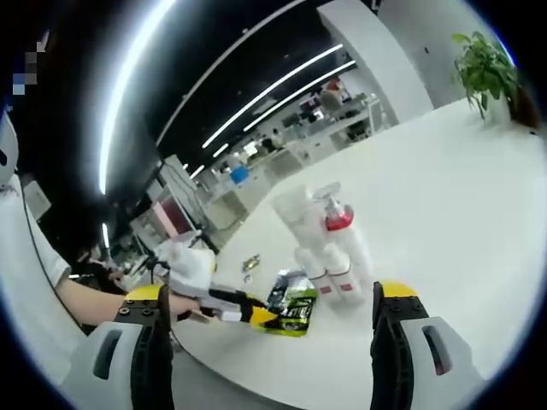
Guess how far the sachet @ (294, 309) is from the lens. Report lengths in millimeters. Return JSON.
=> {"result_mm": 284}
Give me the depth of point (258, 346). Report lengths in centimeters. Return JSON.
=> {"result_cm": 24.8}
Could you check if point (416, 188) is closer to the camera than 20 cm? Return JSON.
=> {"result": false}
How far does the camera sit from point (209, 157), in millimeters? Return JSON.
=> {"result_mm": 4942}
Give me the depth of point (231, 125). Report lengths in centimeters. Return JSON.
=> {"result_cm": 455.2}
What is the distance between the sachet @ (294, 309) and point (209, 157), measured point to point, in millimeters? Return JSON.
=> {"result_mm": 5244}
